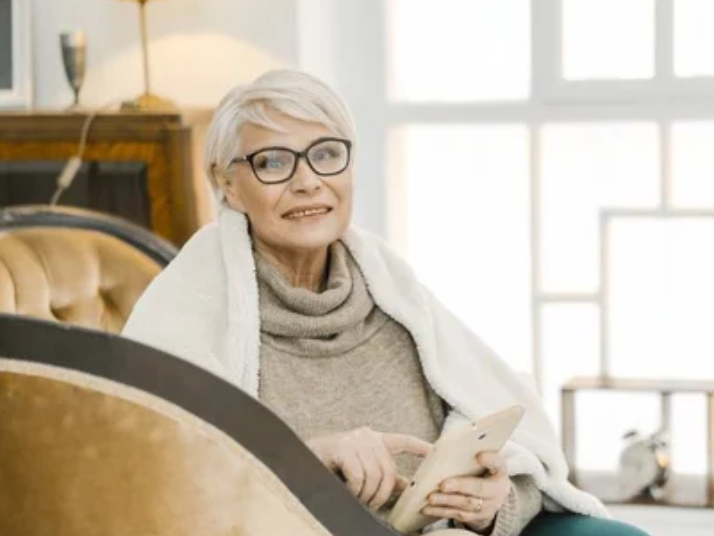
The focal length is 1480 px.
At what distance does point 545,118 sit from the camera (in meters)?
3.45

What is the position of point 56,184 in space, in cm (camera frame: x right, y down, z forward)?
(-64, -18, 316)

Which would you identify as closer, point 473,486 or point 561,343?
point 473,486

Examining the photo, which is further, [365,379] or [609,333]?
[609,333]

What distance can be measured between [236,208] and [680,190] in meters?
1.61

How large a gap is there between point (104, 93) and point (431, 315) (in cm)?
155

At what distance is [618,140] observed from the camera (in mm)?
3407

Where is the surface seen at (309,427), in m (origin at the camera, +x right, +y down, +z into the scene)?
(-0.06, 0.21, 1.94)

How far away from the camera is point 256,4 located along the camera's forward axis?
10.8 feet

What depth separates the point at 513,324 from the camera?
3.53 m

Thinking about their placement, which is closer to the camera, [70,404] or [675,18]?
[70,404]

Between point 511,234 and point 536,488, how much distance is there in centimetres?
153

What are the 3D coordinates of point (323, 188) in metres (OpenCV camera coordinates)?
(-0.04, -0.11, 2.01)

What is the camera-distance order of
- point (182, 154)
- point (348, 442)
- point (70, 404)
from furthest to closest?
point (182, 154) → point (348, 442) → point (70, 404)

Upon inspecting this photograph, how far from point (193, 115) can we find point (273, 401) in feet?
4.17

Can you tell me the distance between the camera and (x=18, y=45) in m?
3.43

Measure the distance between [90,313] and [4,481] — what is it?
1.14m

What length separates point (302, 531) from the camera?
5.01ft

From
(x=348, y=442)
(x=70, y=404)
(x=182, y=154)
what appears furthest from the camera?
(x=182, y=154)

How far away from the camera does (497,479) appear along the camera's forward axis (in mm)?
1854

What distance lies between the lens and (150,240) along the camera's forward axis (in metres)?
2.70

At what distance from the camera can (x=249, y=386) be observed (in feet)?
6.25

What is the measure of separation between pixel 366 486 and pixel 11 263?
971mm
